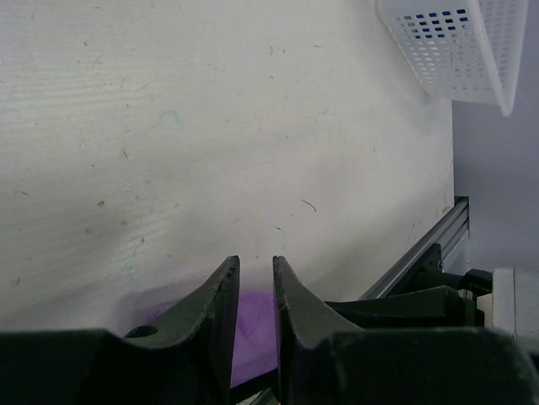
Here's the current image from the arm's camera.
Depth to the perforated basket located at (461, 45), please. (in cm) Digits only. 34.8
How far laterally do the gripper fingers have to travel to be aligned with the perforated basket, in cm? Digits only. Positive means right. 21.0
